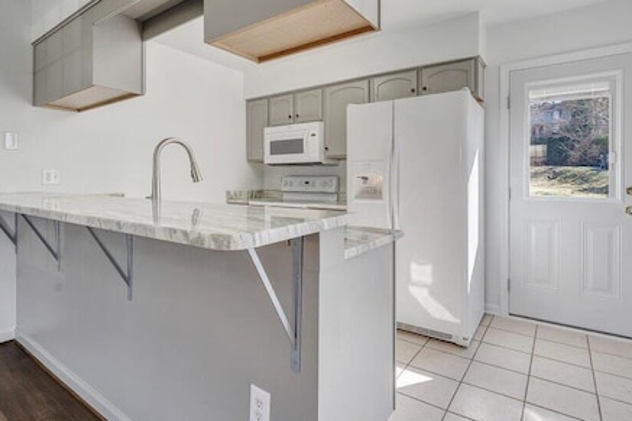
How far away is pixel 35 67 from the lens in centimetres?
255

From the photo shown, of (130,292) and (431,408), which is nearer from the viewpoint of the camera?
(130,292)

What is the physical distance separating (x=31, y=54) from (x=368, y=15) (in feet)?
8.45

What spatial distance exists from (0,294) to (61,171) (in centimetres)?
92

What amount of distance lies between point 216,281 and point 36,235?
5.22 feet

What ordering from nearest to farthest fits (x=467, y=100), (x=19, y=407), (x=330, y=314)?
(x=330, y=314) → (x=19, y=407) → (x=467, y=100)

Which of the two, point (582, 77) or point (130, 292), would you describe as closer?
point (130, 292)

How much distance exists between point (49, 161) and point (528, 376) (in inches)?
135

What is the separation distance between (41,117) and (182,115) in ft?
4.00

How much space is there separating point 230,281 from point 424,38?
2.70 metres

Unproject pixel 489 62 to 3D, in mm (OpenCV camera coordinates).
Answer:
(1449, -1246, 3200)

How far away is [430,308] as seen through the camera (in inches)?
110

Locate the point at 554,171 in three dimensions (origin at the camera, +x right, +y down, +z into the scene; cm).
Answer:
(185, -31, 304)

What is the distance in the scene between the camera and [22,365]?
2302mm

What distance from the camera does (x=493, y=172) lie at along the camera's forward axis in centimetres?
325

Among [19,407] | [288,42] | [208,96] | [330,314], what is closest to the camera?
[330,314]

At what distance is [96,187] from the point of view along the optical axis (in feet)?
9.53

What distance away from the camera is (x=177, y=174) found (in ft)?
11.7

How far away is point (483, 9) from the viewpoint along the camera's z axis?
2812 millimetres

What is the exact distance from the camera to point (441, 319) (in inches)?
108

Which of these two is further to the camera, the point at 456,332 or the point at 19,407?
the point at 456,332

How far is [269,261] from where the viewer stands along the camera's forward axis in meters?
1.17

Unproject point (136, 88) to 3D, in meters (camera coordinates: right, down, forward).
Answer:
(-1.10, -0.75, 2.25)
